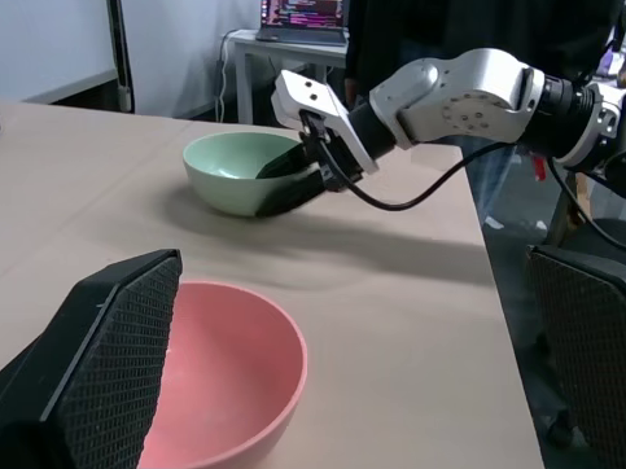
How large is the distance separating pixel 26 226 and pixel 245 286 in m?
0.23

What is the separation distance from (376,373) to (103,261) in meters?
0.24

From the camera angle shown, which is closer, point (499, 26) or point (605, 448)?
point (605, 448)

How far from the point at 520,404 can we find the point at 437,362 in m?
0.06

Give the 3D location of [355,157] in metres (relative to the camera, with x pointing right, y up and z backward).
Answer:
(0.036, 0.065, -0.430)

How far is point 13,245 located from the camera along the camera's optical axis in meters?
0.44

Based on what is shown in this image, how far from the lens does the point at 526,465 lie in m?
0.28

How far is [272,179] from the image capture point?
45.9 centimetres

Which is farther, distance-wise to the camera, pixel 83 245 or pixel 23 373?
pixel 83 245

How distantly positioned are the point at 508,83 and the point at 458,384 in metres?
0.22

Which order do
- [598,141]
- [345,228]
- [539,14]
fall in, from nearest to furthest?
[598,141] → [345,228] → [539,14]

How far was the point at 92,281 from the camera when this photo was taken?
7.8 centimetres

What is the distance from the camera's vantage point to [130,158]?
2.031 ft

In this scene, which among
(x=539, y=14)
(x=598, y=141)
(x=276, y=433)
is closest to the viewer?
(x=276, y=433)

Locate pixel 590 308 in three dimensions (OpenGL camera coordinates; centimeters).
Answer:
(4.4, -1.2, -8.2)

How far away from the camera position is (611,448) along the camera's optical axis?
7.7cm

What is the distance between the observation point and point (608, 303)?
0.08m

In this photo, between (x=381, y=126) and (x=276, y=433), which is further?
(x=381, y=126)

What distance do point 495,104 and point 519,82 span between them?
2.7 centimetres

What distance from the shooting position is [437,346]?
0.35 m

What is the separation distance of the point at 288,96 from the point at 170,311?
33.4cm

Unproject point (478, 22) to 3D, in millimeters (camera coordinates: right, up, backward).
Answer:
(289, 370, -879)

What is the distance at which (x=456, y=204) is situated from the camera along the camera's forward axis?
541 millimetres
